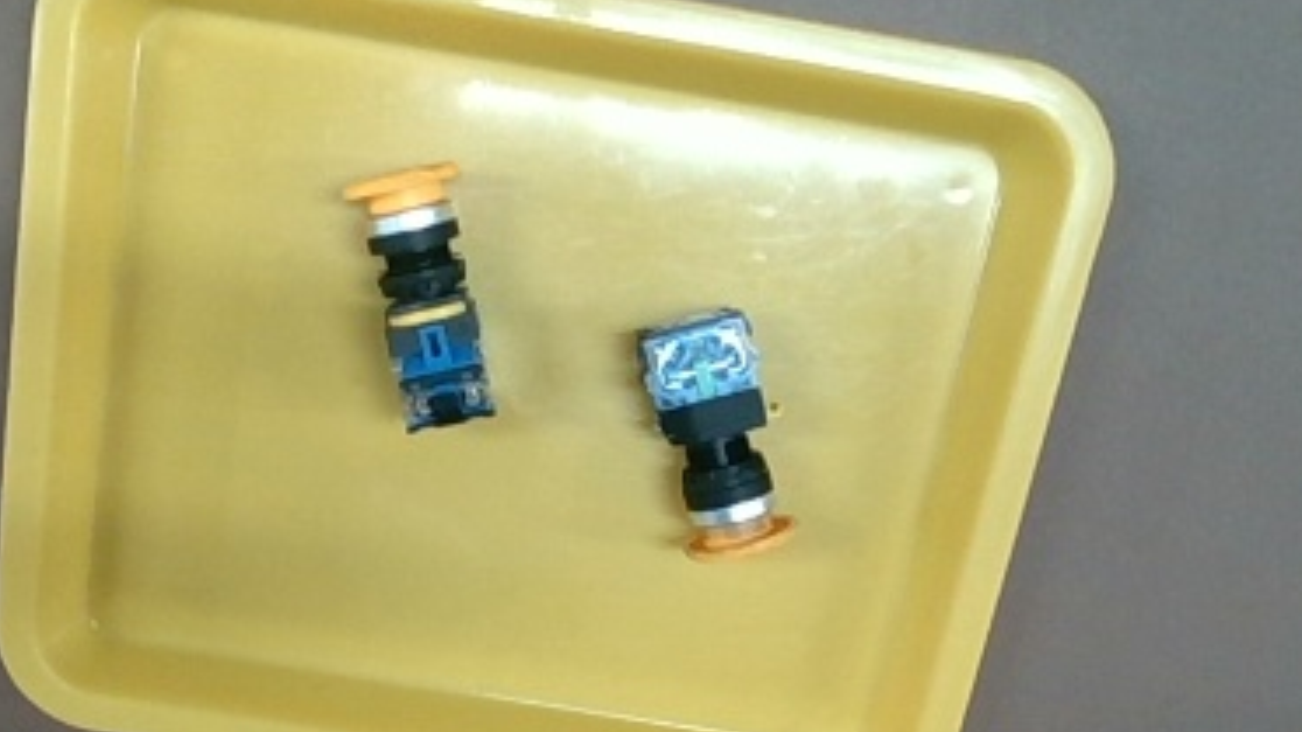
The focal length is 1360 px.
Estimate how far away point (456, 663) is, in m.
0.49
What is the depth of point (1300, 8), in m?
0.42
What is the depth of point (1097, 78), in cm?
42.9
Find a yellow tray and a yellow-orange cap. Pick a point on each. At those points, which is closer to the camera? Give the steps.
Yellow tray: at (243, 565), depth ~ 48.2 cm
Yellow-orange cap: at (414, 187), depth ~ 41.3 cm
Comparison: 41.3 < 48.2
Closer to the camera: yellow-orange cap
